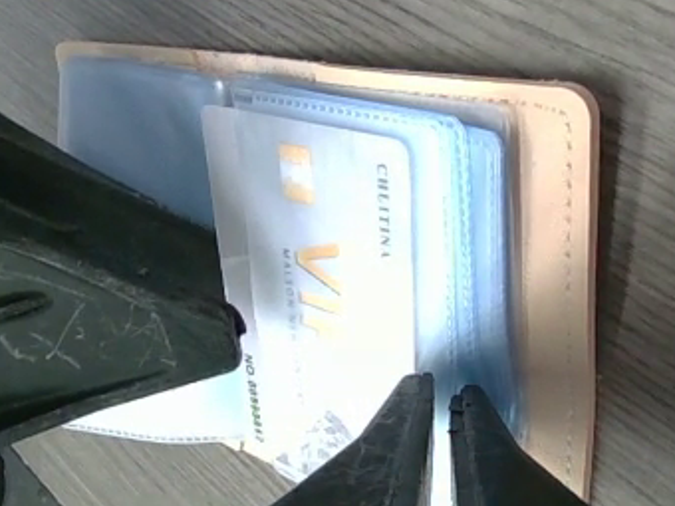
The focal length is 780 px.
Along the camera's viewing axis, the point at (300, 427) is 17.8 cm out.
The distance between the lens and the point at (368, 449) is 10.3 cm.
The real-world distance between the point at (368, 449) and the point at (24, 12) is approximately 18.7 cm.
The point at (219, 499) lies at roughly 24.1 cm from the camera.
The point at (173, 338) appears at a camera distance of 15.4 cm.
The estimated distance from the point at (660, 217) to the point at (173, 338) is 9.2 cm.
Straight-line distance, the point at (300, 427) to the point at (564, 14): 10.6 cm.
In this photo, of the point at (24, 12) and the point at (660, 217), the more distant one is the point at (24, 12).
